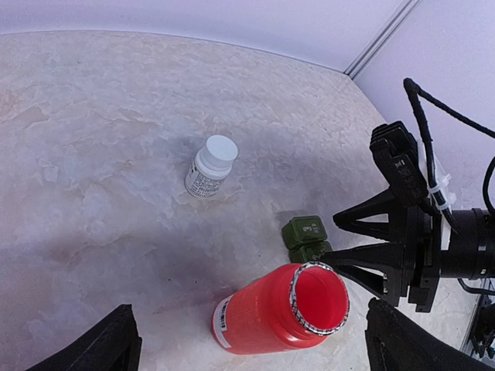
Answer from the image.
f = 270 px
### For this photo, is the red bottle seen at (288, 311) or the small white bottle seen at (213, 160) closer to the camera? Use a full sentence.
When the red bottle seen at (288, 311) and the small white bottle seen at (213, 160) are compared by distance to the camera, the closer is the red bottle.

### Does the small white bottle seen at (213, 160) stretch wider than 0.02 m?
yes

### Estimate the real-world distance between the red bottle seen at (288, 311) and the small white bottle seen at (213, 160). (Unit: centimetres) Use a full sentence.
The direct distance between the red bottle seen at (288, 311) and the small white bottle seen at (213, 160) works out to 13.6 cm.

